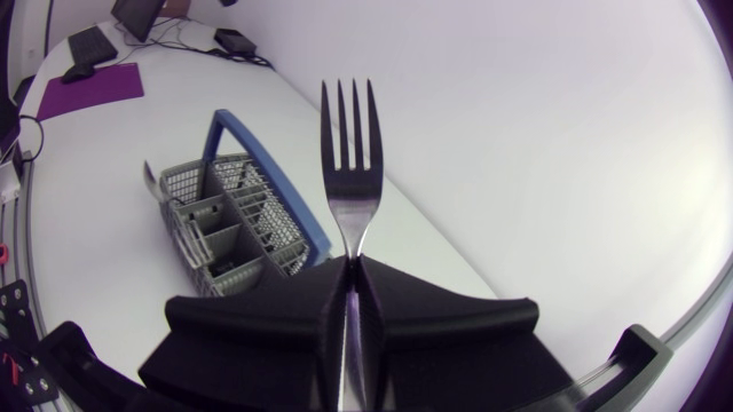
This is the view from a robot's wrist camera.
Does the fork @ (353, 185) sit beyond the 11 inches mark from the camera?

no

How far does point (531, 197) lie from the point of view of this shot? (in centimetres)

56.3 centimetres

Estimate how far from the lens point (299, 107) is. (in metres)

0.830 metres

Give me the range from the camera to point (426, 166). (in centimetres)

72.2 centimetres

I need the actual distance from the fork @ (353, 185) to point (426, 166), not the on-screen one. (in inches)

25.2 inches

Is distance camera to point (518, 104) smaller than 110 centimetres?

yes

